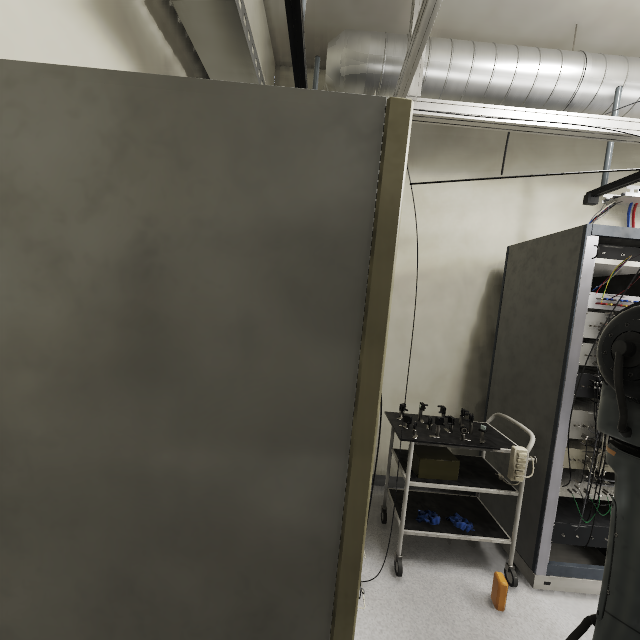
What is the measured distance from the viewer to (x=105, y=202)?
409 mm

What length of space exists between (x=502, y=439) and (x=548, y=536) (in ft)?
1.864

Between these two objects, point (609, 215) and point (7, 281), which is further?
point (609, 215)

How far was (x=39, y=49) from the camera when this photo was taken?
565 millimetres

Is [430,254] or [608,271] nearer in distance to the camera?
[608,271]

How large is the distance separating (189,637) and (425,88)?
2.531 m

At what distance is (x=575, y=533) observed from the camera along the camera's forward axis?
184.9 cm

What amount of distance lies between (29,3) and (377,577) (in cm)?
261.0

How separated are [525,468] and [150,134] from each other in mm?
2337

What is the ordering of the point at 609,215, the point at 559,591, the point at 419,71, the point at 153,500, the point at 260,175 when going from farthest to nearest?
1. the point at 609,215
2. the point at 559,591
3. the point at 419,71
4. the point at 153,500
5. the point at 260,175

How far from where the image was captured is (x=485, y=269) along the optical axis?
8.717 feet

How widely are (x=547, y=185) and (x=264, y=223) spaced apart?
10.272ft

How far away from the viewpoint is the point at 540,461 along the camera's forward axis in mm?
1902

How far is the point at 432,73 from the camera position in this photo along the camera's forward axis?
1.848 m

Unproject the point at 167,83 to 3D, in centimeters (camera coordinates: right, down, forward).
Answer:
(-19.7, -30.5, 39.9)

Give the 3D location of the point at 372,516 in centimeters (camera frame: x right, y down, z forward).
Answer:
(40.3, 150.9, 237.6)

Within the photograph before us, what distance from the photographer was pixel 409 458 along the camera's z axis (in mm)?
1848

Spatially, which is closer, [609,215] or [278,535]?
[278,535]

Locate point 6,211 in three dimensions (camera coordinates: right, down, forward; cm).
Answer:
(-41.6, -14.4, 41.0)

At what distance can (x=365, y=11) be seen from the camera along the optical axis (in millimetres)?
2006

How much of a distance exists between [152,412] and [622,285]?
9.448ft

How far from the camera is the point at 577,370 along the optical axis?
1.770 metres

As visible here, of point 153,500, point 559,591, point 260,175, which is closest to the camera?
point 260,175
